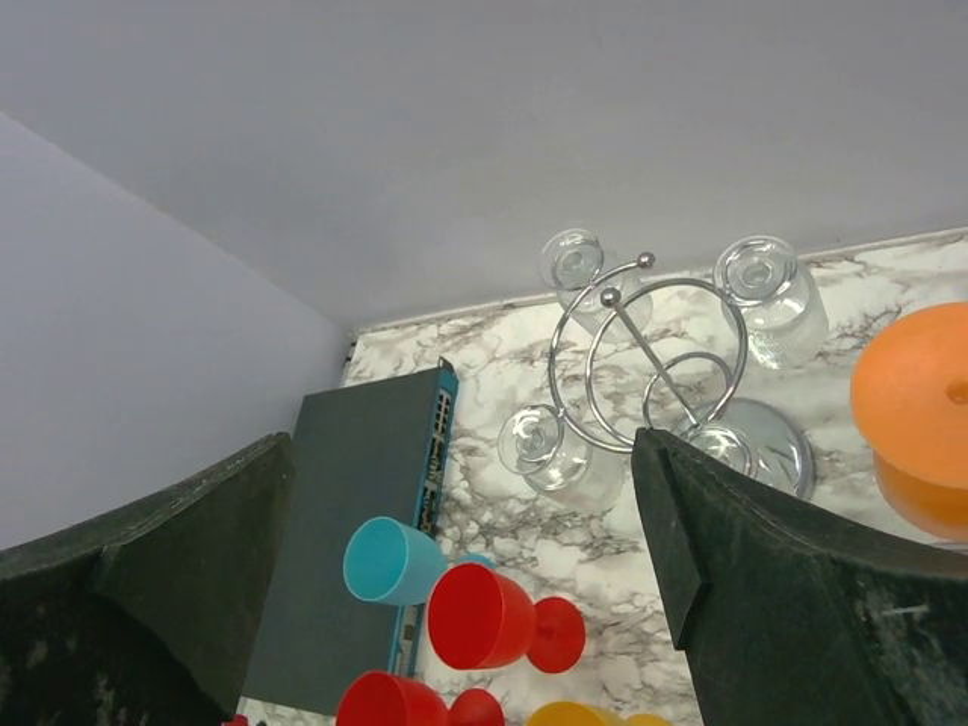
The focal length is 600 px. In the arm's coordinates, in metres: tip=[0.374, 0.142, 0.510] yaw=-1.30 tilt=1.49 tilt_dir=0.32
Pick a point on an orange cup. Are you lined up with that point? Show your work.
Orange cup: pixel (909, 384)
Going straight down, the gripper lands at: (800, 671)
Error right in the image ~ 0.114 m
Error up in the image ~ 0.059 m
Image right, in the arm's axes = (cos(yaw), sin(yaw)) = (cos(-1.30), sin(-1.30)) = (0.267, -0.964)
Image up, in the arm's axes = (-sin(yaw), cos(yaw)) = (0.964, 0.267)
Move = error right * image right + error up * image up = 0.114 * (0.267, -0.964) + 0.059 * (0.964, 0.267) = (0.087, -0.094) m
New position = tip + move = (0.374, 0.142) + (0.087, -0.094) = (0.461, 0.048) m
Distance to move = sqrt(0.087**2 + (-0.094)**2) = 0.128 m
Lined up (within 0.02 m)? 0.128 >= 0.02, so no
